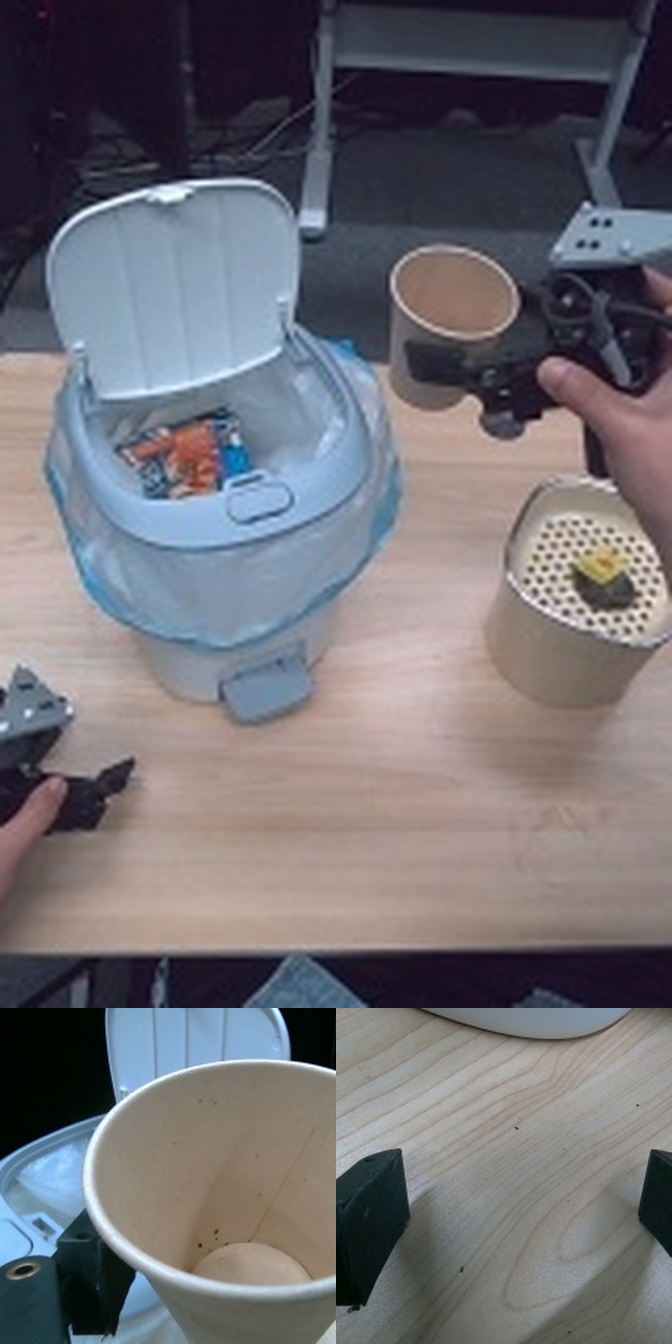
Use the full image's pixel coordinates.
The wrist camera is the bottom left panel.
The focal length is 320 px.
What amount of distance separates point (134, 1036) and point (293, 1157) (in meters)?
0.20

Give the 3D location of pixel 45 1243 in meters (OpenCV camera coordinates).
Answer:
(-0.067, 0.038, 0.191)

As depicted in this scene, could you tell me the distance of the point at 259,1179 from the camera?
0.13m

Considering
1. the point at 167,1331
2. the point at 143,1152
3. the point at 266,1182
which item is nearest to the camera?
the point at 143,1152

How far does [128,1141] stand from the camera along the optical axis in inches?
3.36

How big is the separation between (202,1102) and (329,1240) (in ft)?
0.22

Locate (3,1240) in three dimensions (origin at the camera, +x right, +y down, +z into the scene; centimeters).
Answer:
(-9.1, 3.6, 19.6)

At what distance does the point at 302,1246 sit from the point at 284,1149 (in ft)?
0.16

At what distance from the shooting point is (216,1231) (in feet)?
0.50

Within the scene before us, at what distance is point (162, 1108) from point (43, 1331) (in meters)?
0.06

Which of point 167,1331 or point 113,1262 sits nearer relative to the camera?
point 113,1262

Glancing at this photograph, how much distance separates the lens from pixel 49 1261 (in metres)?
0.07

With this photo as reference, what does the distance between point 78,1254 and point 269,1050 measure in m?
0.16

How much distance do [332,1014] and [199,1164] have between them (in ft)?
4.67

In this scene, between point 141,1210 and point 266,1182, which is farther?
point 266,1182

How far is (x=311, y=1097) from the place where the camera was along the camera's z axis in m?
0.09

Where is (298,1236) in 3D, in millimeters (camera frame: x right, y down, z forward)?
(57, 26, 134)

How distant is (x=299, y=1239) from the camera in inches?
5.25

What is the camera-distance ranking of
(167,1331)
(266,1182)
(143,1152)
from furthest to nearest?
(167,1331)
(266,1182)
(143,1152)

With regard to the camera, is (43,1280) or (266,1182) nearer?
(43,1280)

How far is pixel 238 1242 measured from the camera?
0.523 ft

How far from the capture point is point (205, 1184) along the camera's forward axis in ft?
0.42

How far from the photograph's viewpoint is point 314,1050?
51.28 inches
